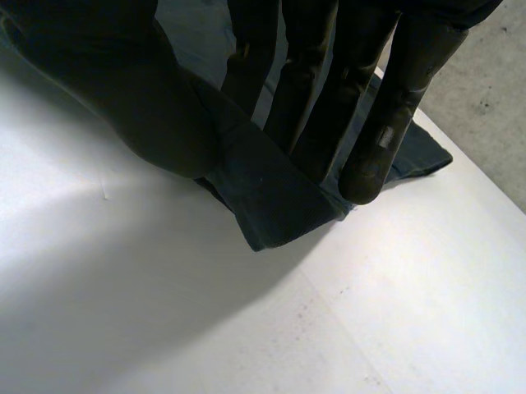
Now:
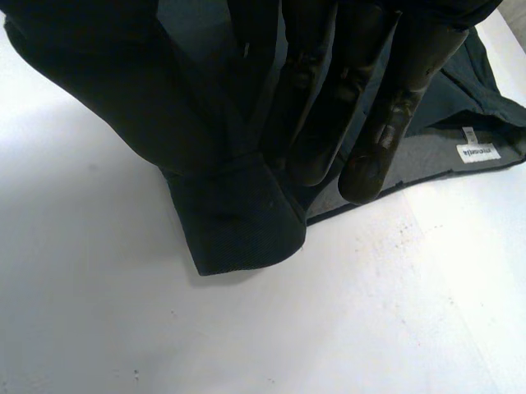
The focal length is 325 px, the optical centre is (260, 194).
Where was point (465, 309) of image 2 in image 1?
[395, 383]
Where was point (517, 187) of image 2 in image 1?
[417, 213]
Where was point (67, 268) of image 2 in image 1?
out of view
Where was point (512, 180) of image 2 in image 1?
[411, 208]
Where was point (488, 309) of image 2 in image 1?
[421, 370]
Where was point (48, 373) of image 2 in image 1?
out of view
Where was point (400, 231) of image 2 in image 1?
[299, 315]
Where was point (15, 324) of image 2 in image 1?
out of view
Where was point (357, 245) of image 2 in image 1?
[242, 358]
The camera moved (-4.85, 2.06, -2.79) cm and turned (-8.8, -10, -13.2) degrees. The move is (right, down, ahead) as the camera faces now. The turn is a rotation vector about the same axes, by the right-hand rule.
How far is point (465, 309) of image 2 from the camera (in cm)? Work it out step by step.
Same point in image 1: (395, 383)
Lens distortion: small
With the camera's turn undone = (395, 383) rotated by (8.8, 10, 13.2) degrees = (409, 364)
Parallax in x = 409 - 465 = -56 px
Pixels from centre = 409 - 260 = 149 px
Depth = (focal length × move right - pixels from centre × move ahead) / parallax = (325 × (-4.85) - 149 × (-2.79)) / (-56) = (-1576.25 - (-415.71)) / (-56) = -1160.54 / (-56) = 20.7 cm
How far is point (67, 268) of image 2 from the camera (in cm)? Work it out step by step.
Same point in image 1: out of view, so can't triangulate
Estimated depth ≈ 11.5 cm
